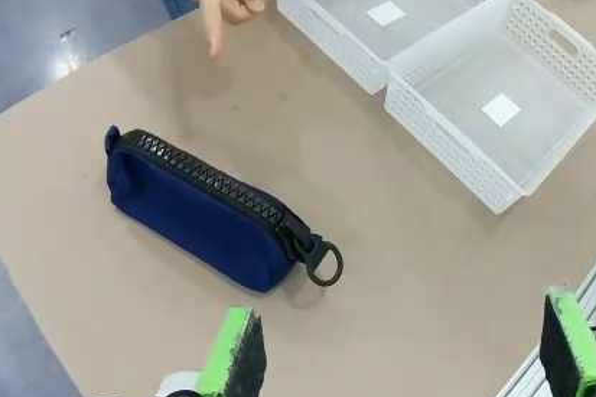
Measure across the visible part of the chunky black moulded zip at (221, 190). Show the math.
Actual span ≈ 24.7 cm
Edges: (132, 130), (341, 271)
Apparent span = √((341 − 132)² + (271 − 130)²) = 252 px
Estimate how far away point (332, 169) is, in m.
0.577
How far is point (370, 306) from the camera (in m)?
0.500
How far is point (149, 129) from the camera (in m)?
0.556
